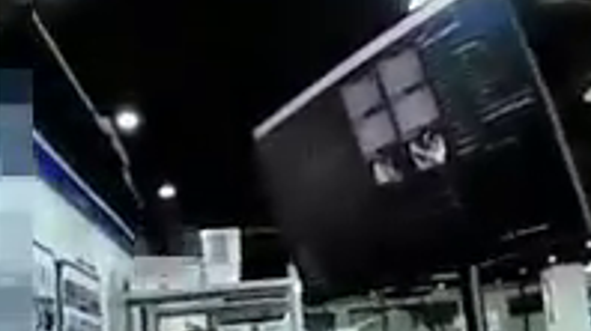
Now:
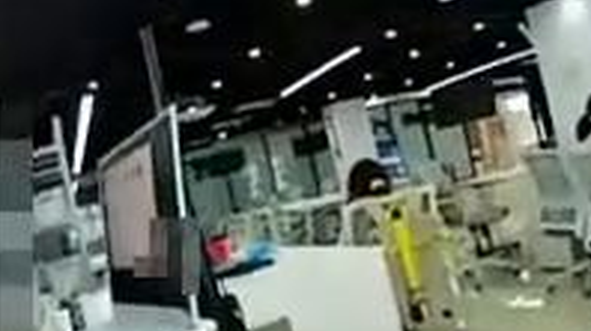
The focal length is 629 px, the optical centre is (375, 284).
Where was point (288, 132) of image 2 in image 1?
[505, 290]
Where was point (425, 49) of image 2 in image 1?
out of view
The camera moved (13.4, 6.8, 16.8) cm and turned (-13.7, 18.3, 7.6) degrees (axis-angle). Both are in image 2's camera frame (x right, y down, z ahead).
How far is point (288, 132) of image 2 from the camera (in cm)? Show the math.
Match in image 1: (505, 290)
Lens distortion: small
Corrected for the turn = (505, 290) rotated by (13.7, -18.3, -7.6) degrees = (292, 133)
Disparity in x = 292 − 288 = 4 px, too small to triangulate
Depth ≈ 507.2 cm
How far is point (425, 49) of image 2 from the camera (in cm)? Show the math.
Match in image 1: out of view, so can't triangulate
Depth ≈ 545.8 cm
